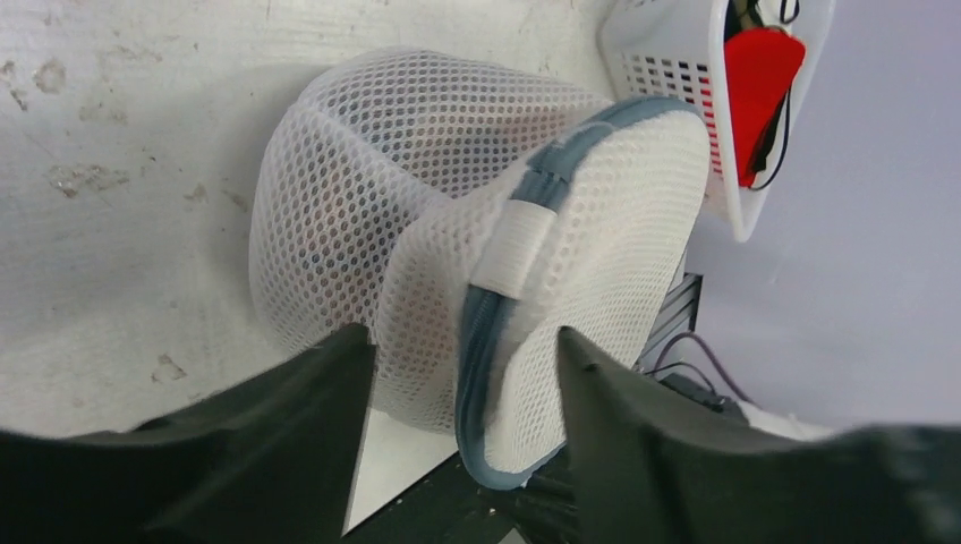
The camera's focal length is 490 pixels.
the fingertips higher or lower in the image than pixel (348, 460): higher
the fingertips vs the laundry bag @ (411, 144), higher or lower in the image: lower
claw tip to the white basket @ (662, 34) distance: 296 mm
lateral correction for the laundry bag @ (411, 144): left
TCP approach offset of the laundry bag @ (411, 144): 54 mm
